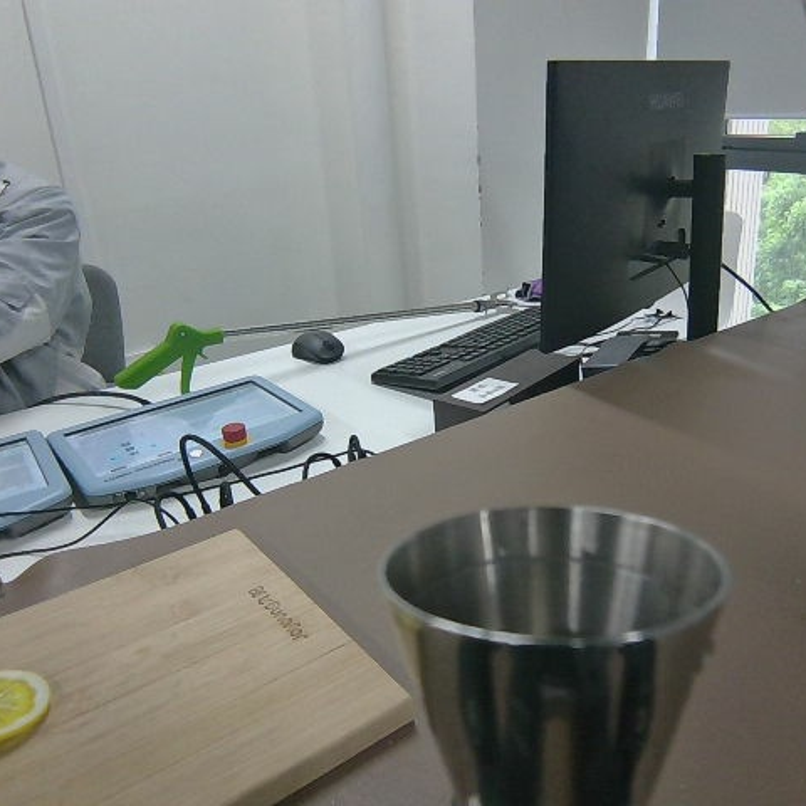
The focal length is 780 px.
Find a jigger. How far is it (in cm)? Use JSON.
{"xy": [554, 625], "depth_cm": 13.4}
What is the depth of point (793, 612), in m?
0.510
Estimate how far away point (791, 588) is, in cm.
53.3
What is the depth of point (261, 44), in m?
2.518
